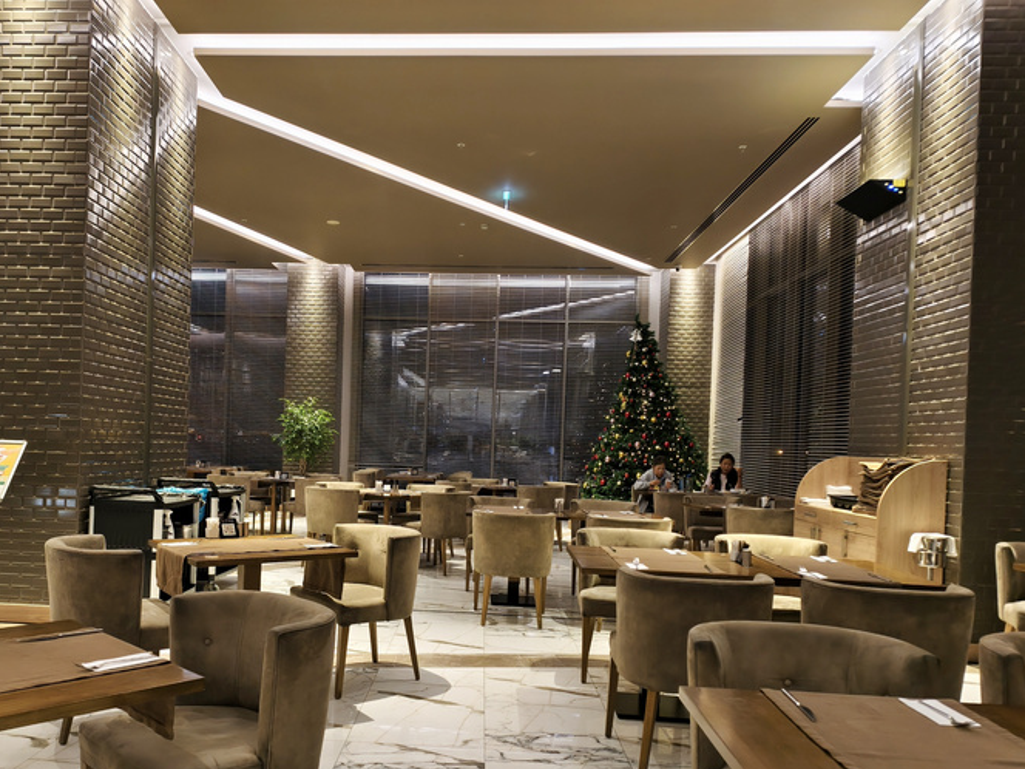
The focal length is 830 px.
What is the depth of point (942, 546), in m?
4.777
